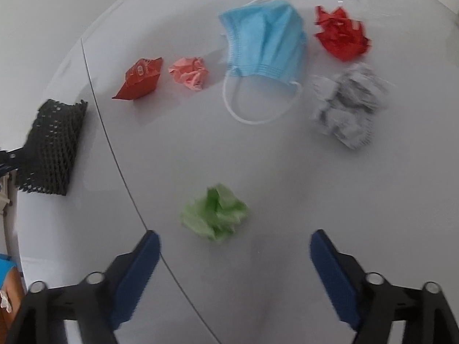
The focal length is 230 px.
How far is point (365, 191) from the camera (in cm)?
15.4
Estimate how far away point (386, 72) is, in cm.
18.3
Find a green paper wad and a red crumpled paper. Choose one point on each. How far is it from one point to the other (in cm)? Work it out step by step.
Green paper wad: pixel (215, 217), depth ≈ 14.8 cm
Red crumpled paper: pixel (340, 32), depth ≈ 16.6 cm
Offset in the image plane ≈ 20.0 cm
Depth offset = 16.6 - 14.8 = 1.8 cm
Total distance = sqrt(offset in the image plane^2 + depth offset^2) = sqrt(20.0^2 + 1.8^2) = 20.1 cm
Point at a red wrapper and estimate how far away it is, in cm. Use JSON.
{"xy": [140, 78], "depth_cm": 20.8}
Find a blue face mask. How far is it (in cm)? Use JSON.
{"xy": [264, 42], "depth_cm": 18.4}
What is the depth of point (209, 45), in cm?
23.9
